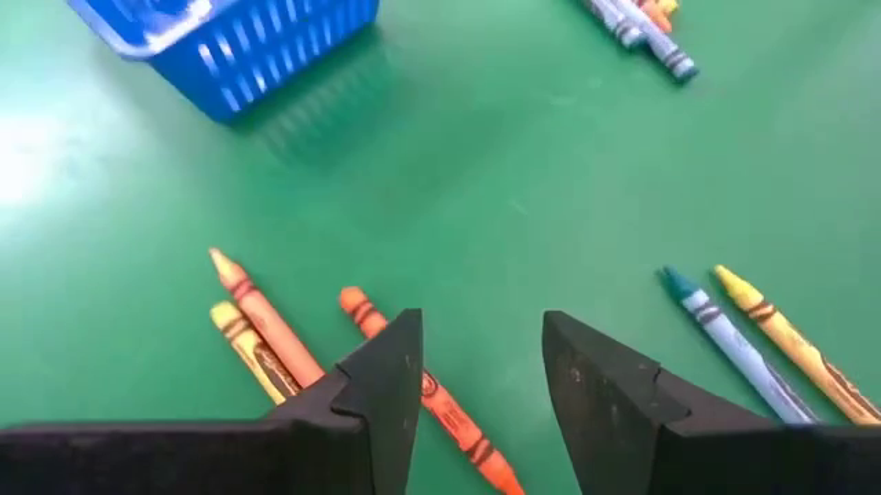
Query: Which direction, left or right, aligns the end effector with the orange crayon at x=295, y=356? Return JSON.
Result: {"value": "left"}
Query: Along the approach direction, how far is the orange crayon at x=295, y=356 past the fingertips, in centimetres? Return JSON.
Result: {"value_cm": 3.3}
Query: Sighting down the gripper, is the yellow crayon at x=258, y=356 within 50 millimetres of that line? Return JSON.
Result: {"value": false}
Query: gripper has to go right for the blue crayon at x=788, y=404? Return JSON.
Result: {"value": true}
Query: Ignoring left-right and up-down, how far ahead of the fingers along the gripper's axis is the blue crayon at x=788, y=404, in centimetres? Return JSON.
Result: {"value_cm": 2.9}
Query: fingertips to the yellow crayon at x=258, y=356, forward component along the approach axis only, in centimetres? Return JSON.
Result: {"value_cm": 3.3}
